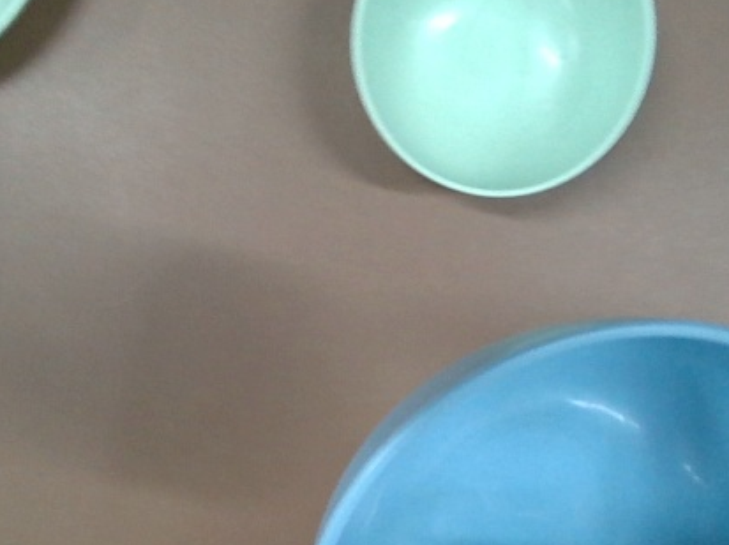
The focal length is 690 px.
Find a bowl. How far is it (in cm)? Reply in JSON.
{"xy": [503, 48], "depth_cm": 34.7}
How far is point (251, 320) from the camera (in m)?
0.382
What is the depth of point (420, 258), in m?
0.377
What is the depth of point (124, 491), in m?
0.401
